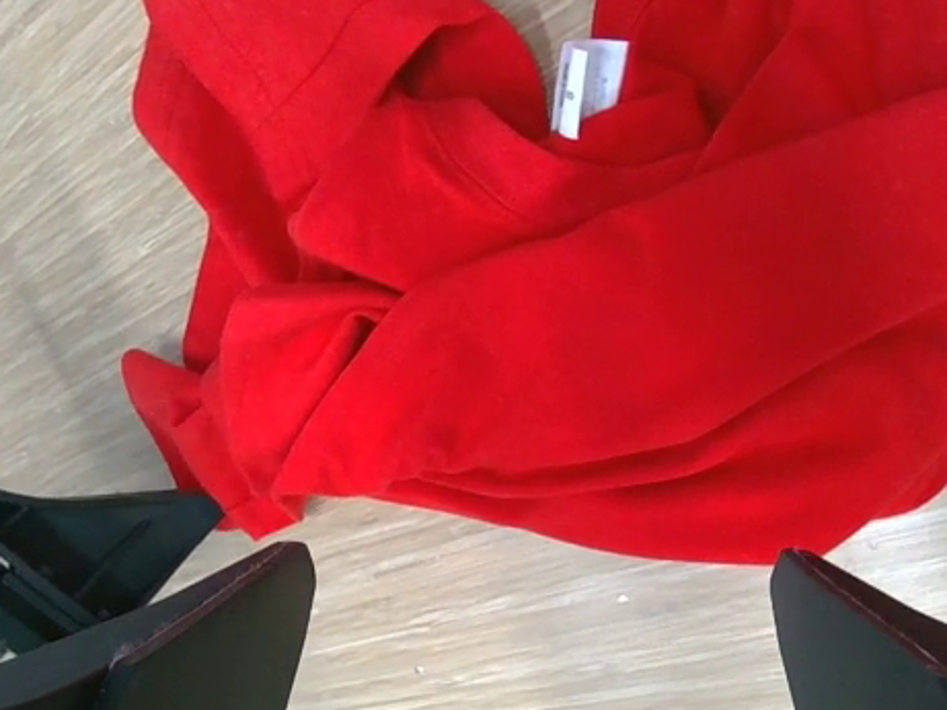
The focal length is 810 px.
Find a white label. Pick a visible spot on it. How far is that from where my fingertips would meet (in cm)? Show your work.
Where the fingertips would meet: pixel (536, 558), depth ≈ 14.9 cm
White label: pixel (590, 85), depth ≈ 24.0 cm
Forward = object depth − fingertip depth = 24.0 − 14.9 = 9.1 cm
Right of the fingertips ≈ 1.4 cm
Down from the fingertips ≈ -13.1 cm
Total distance = √(forward² + right² + down²) = √(9.1² + 1.4² + (-13.1)²) = 16.0 cm
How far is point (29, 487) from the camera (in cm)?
45.7
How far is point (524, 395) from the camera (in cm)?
25.0
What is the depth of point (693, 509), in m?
0.256
